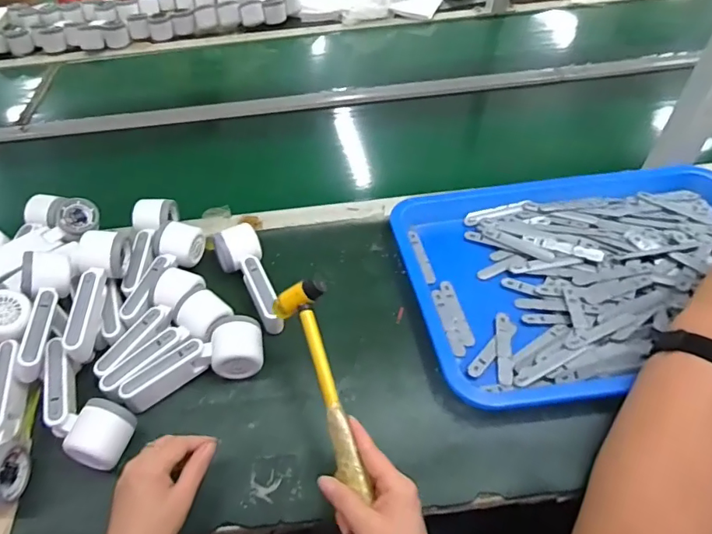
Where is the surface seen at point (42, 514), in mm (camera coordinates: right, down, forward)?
(-317, 252, 462)

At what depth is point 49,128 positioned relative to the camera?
92.5 centimetres

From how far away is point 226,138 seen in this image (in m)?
1.382

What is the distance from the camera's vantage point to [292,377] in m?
0.567

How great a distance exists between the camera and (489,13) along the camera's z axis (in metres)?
1.298

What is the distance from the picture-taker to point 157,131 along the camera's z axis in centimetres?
121.2

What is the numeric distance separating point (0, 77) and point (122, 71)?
1.040 ft

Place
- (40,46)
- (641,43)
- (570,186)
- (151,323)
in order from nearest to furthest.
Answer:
1. (151,323)
2. (570,186)
3. (40,46)
4. (641,43)

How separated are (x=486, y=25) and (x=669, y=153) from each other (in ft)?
2.266

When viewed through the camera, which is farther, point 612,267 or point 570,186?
point 570,186

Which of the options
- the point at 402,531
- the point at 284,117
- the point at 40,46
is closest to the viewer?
the point at 402,531

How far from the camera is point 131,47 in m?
1.185

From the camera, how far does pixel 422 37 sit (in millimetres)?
1319

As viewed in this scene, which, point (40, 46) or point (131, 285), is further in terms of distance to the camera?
point (40, 46)

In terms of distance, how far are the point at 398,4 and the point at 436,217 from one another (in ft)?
2.553

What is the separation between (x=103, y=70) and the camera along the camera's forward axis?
1.227 m

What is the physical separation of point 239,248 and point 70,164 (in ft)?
2.246

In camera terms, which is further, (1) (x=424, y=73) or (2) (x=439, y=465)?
(1) (x=424, y=73)

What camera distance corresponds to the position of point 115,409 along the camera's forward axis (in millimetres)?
489

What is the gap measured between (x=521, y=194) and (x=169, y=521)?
24.98 inches

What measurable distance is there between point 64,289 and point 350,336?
0.364 meters

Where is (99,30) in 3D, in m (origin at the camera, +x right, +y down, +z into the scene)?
(-0.640, -0.592, 1.138)

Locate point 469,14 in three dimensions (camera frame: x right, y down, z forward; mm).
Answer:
(282, -646, 1301)
